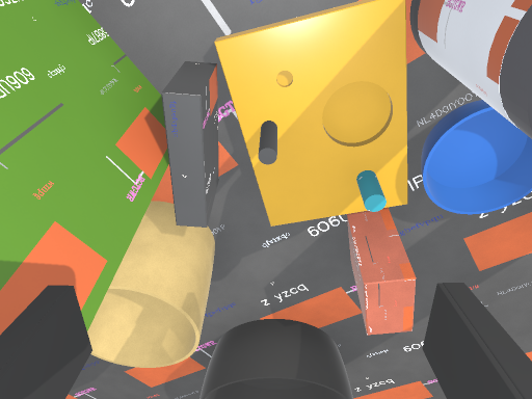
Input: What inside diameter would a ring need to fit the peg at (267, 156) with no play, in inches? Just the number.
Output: 0.5
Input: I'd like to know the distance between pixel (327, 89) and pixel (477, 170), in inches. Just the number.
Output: 5.4
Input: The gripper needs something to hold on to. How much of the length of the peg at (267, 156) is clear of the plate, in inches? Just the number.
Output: 1.5
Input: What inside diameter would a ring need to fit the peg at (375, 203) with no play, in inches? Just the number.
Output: 0.6
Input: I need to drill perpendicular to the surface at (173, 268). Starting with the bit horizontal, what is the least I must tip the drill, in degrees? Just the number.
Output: 0
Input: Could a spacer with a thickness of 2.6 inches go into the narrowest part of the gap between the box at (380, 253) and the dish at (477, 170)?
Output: no
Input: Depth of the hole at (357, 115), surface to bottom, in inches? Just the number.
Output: 0.2
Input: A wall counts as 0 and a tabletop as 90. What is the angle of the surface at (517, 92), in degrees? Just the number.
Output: 0
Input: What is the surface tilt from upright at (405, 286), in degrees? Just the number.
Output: 90
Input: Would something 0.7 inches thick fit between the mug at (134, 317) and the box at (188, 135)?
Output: yes
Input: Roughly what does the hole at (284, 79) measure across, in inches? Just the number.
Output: 0.4
